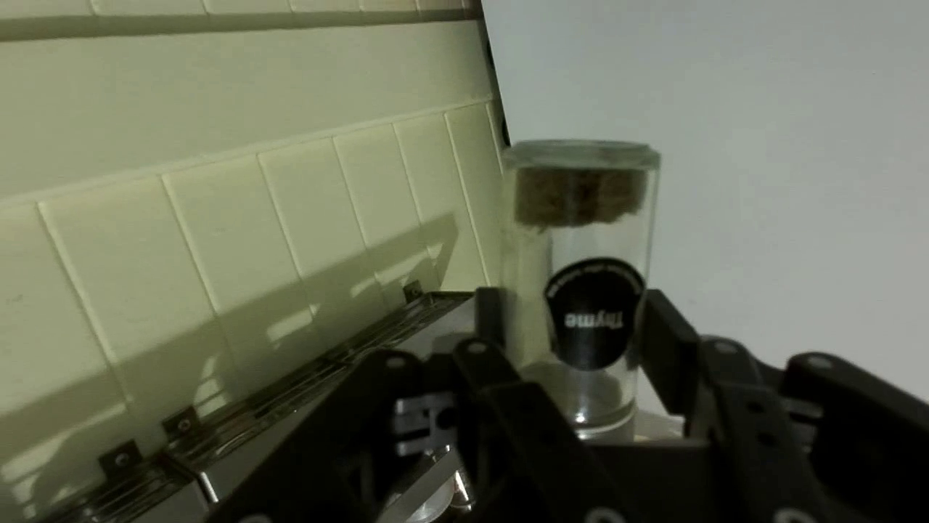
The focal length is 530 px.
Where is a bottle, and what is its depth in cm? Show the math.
Position in the image: (591, 290)
Edge pixels: (503, 287), (644, 289)
Size in the image = sqrt((644 - 503)^2 + (289 - 287)^2) = 141 px
Physical size ≈ 3.8 cm
Distance from the camera = focal length * physical size / size in the image = 530 * 3.8 / 141 = 14.3 cm
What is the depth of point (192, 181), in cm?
42.1
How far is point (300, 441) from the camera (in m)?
0.094
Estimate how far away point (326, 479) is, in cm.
8.5
